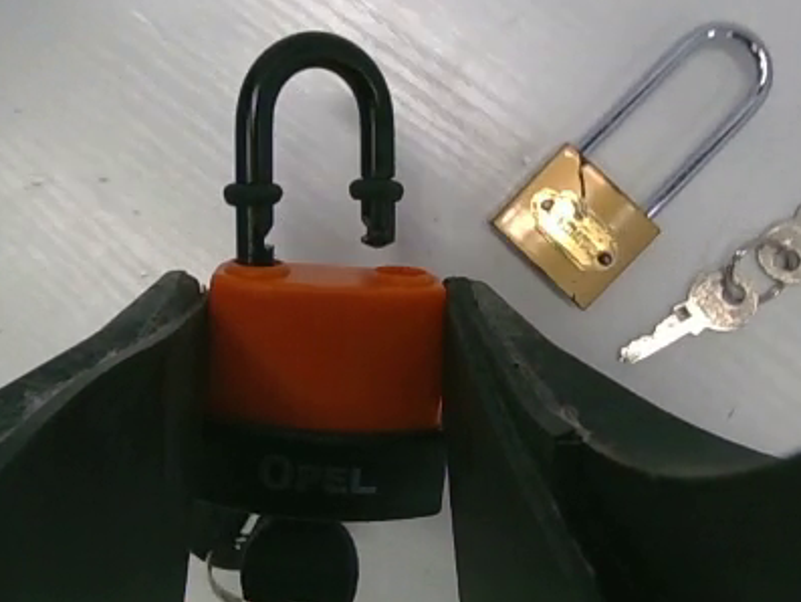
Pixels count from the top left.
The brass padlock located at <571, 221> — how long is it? Based on the photo, the length of the brass padlock located at <571, 221> is estimated at 3.0 in.
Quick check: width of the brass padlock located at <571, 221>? The true width of the brass padlock located at <571, 221> is 1.0 in.
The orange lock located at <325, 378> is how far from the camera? Relative to the camera, the orange lock located at <325, 378> sits at a depth of 5.3 in.
